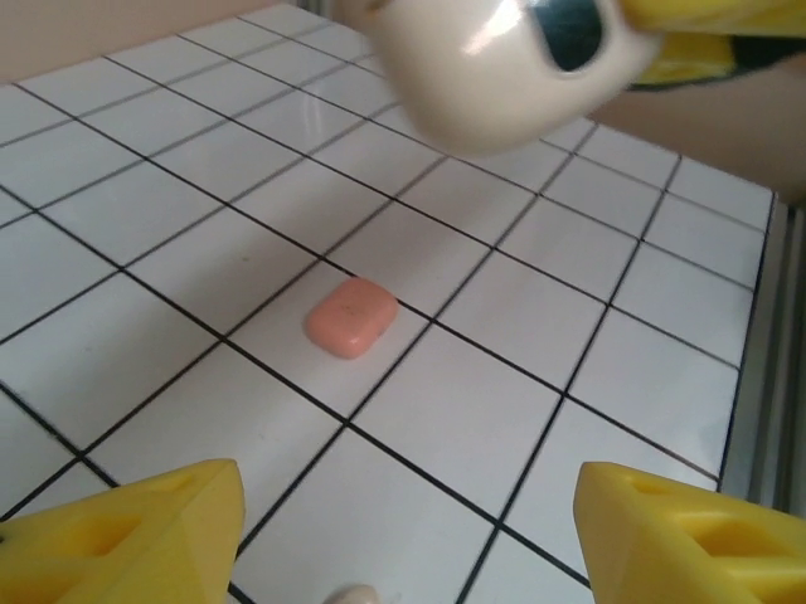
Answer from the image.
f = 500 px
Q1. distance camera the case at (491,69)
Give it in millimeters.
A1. 77 millimeters, roughly.

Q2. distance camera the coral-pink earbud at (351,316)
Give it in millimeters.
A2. 319 millimeters, roughly.

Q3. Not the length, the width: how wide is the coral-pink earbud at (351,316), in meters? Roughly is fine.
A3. Close to 0.06 meters.

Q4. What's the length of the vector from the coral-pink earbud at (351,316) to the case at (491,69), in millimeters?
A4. Roughly 250 millimeters in a straight line.

